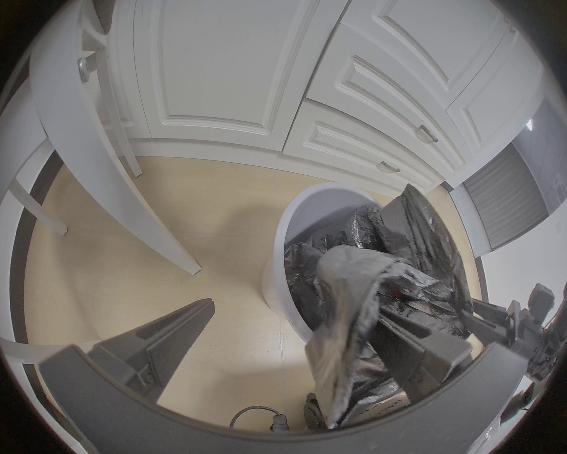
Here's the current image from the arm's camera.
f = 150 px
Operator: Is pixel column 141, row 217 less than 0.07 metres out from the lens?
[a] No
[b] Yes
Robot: a
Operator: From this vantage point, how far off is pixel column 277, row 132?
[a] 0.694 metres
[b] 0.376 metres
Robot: b
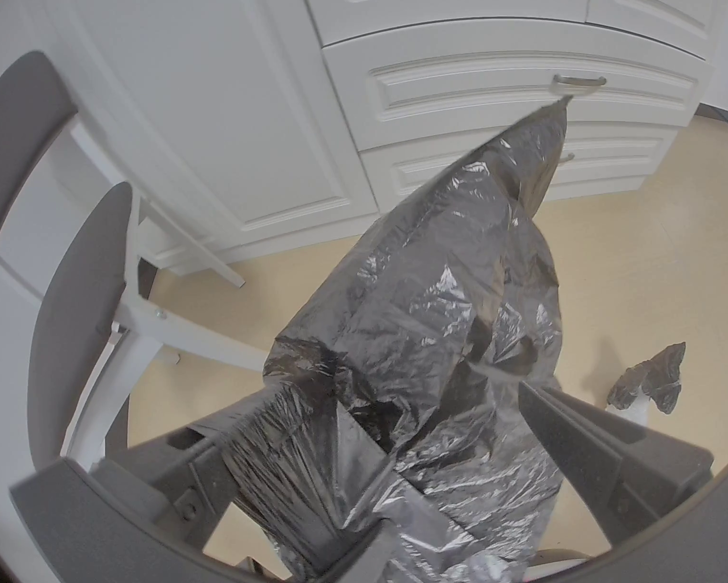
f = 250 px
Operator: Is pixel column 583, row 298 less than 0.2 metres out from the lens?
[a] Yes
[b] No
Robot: b
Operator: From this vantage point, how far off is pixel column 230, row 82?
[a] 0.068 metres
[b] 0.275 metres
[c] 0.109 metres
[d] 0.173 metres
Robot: b
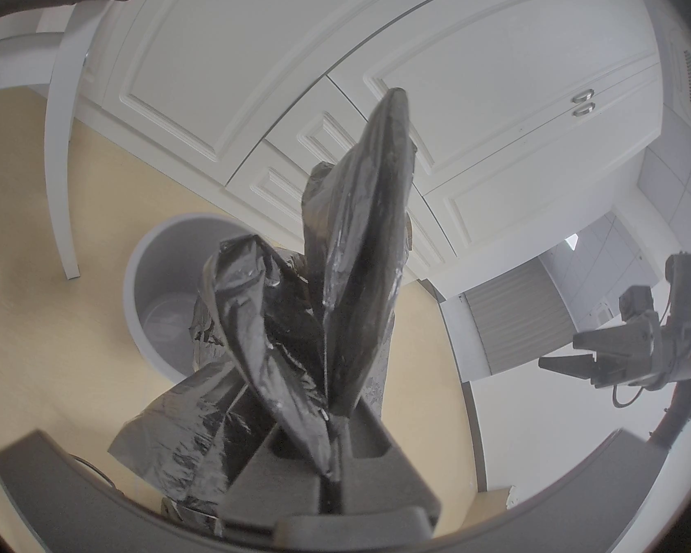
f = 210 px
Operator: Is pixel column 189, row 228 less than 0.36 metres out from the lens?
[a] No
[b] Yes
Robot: b
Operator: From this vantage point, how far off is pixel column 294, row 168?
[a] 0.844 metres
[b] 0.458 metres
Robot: b
